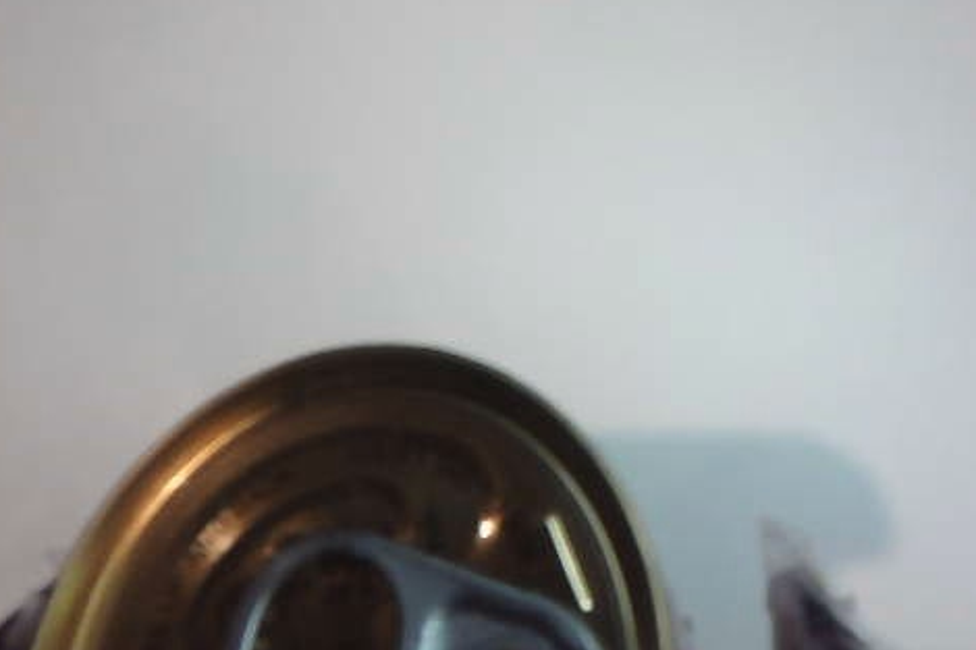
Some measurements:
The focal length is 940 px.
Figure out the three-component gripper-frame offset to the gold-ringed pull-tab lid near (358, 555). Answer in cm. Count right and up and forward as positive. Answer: [-0.4, 1.7, -1.0]
